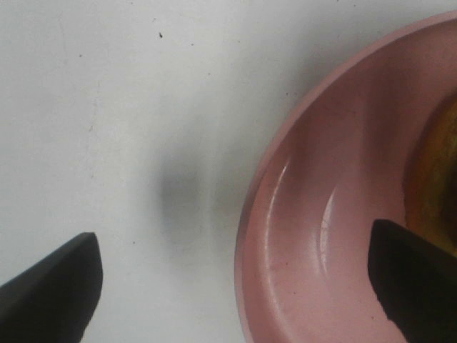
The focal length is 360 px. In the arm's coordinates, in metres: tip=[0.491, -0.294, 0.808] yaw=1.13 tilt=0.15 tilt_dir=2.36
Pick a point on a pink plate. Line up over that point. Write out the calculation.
Pink plate: at (321, 194)
Going straight down, the gripper lands at: (220, 197)
Offset right in the image ~ 0.050 m
Offset up in the image ~ 0.002 m
Image right, in the arm's axes = (cos(yaw), sin(yaw)) = (cos(1.13), sin(1.13)) = (0.427, 0.904)
Image up, in the arm's axes = (-sin(yaw), cos(yaw)) = (-0.904, 0.427)
Move = offset right * image right + offset up * image up = 0.050 * (0.427, 0.904) + 0.002 * (-0.904, 0.427) = (0.020, 0.046) m
New position = tip + move = (0.491, -0.294) + (0.020, 0.046) = (0.511, -0.248) m
Length of the move = sqrt(0.020**2 + 0.046**2) = 0.050 m
Lined up to begin with (within 0.02 m)? 0.050 >= 0.02, so no
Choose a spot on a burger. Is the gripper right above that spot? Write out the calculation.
Burger: at (438, 172)
Going straight down, the gripper lands at: (220, 197)
Offset right in the image ~ 0.105 m
Offset up in the image ~ 0.013 m
Image right, in the arm's axes = (cos(yaw), sin(yaw)) = (cos(1.13), sin(1.13)) = (0.427, 0.904)
Image up, in the arm's axes = (-sin(yaw), cos(yaw)) = (-0.904, 0.427)
Move = offset right * image right + offset up * image up = 0.105 * (0.427, 0.904) + 0.013 * (-0.904, 0.427) = (0.033, 0.100) m
New position = tip + move = (0.491, -0.294) + (0.033, 0.100) = (0.524, -0.194) m
Length of the move = sqrt(0.033**2 + 0.100**2) = 0.105 m
Lined up (within 0.02 m)? 0.105 >= 0.02, so no
